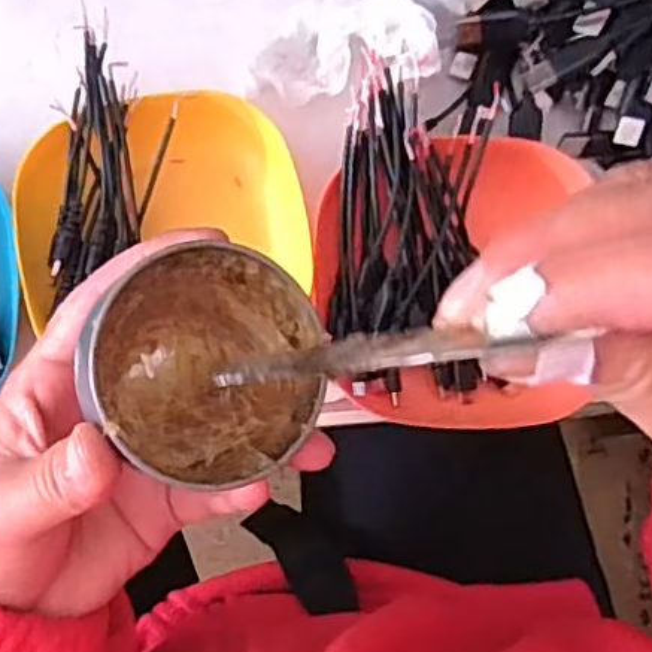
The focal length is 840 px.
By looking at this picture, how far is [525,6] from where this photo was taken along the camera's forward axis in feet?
1.440

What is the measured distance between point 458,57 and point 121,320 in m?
0.314

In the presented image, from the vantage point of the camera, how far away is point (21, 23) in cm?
44.4

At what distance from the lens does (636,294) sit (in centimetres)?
16.3

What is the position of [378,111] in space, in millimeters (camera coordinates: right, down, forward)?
(20, -100, 418)

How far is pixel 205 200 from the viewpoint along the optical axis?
0.443m

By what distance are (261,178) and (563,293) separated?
287 mm

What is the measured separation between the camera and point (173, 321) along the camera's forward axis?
234mm

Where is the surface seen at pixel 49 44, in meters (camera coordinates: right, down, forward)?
(-0.151, -0.152, 0.443)

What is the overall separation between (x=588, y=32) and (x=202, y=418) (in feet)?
0.994

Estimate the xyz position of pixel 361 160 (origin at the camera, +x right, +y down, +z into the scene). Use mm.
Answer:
(12, -78, 420)

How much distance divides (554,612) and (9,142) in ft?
1.114

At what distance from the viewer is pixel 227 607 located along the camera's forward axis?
16.96 inches

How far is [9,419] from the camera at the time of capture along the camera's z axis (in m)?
0.254

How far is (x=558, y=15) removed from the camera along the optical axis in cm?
44.0

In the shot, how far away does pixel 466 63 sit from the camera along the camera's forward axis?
1.555 feet
